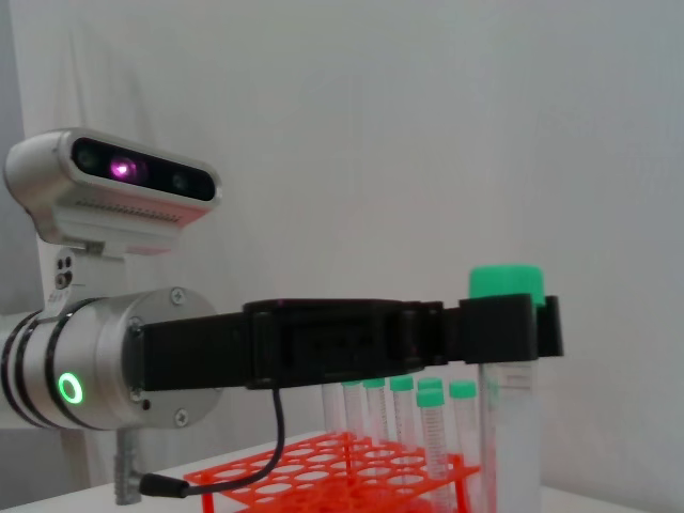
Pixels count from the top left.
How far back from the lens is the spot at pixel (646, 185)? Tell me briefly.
Measured from the camera, the spot at pixel (646, 185) is 0.532 m away.
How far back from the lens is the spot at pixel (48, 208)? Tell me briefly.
Measured from the camera, the spot at pixel (48, 208) is 0.247 m away.
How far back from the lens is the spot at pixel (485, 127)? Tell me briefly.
Measured from the camera, the spot at pixel (485, 127) is 0.652 m away.
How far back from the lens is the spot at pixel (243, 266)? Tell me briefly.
Measured from the camera, the spot at pixel (243, 266) is 1.043 m away.
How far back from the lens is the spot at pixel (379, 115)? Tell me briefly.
Measured from the camera, the spot at pixel (379, 115) is 0.771 m away.
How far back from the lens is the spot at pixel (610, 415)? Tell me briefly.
Measured from the camera, the spot at pixel (610, 415) is 0.572 m away.
